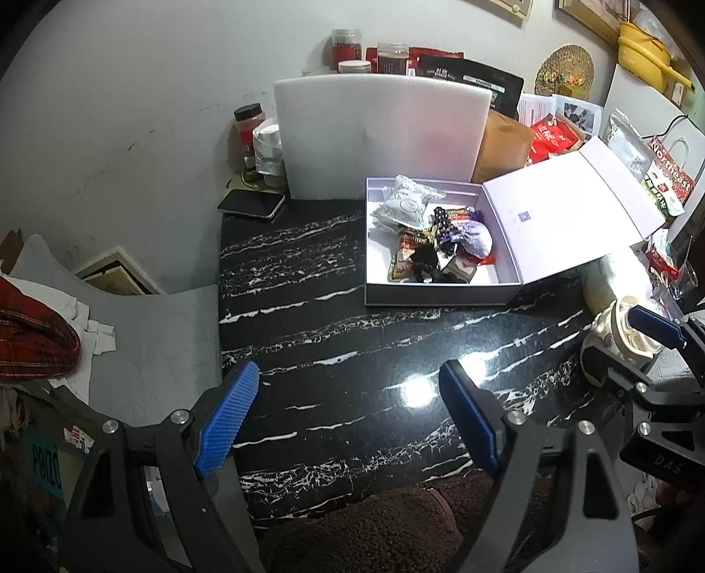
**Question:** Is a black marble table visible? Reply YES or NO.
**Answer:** YES

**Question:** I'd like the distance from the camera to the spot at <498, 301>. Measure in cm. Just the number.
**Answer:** 36.8

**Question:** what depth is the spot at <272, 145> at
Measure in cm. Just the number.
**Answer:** 45.0

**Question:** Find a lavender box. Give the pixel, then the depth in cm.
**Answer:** <440, 295>, 35.7 centimetres

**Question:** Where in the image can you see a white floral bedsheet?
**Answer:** can't see any white floral bedsheet

